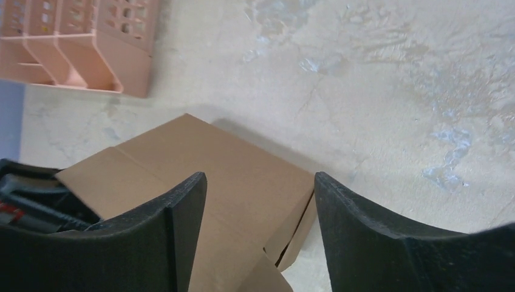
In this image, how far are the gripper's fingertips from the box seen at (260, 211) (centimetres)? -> Roughly 5.9 cm.
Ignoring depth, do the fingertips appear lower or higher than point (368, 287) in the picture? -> Higher.
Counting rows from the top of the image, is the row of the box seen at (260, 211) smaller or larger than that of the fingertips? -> Larger.
